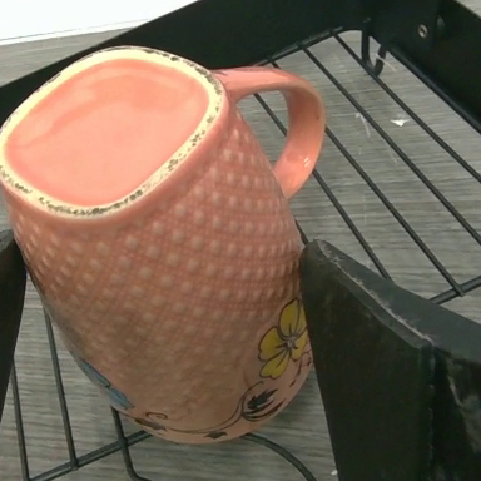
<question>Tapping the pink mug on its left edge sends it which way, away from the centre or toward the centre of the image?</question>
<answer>Toward the centre</answer>
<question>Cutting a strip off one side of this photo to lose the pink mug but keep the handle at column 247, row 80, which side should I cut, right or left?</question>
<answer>Left</answer>
